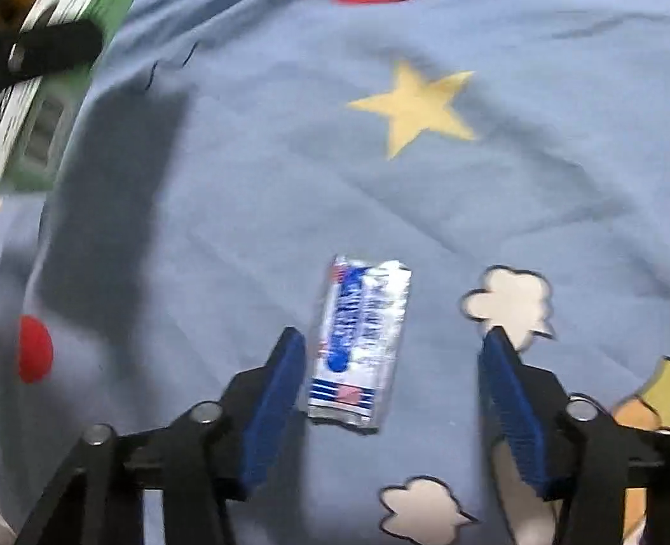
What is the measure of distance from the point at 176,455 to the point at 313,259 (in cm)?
9.1

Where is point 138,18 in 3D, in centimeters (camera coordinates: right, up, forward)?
(-14.0, 16.2, 19.7)

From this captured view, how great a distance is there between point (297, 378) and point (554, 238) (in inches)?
3.99

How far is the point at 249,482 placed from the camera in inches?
2.76

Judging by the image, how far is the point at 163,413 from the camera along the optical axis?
146mm

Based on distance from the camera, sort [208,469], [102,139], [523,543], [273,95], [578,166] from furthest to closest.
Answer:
[102,139] > [273,95] > [578,166] > [523,543] > [208,469]

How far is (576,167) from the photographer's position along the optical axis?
127 mm

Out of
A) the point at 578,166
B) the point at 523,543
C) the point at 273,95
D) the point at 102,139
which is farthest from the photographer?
the point at 102,139

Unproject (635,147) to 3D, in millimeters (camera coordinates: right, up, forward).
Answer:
(125, 51, 121)

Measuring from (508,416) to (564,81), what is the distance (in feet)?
0.467

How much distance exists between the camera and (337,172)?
15.2cm

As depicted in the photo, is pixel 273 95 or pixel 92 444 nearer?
pixel 92 444

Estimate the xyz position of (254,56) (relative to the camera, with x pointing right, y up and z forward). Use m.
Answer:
(-0.045, 0.108, 0.175)

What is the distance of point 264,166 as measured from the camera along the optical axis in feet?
0.524

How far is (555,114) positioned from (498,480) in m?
0.144

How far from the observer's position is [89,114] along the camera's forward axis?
193 mm

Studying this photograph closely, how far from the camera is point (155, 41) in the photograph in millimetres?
193

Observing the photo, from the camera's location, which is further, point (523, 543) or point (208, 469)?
point (523, 543)

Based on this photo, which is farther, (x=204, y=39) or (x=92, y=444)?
(x=204, y=39)

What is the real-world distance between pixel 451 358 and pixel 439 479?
0.043m

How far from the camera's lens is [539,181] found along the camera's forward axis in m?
0.131

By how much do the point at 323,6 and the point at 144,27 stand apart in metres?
0.122

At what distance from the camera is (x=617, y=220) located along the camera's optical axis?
119 mm
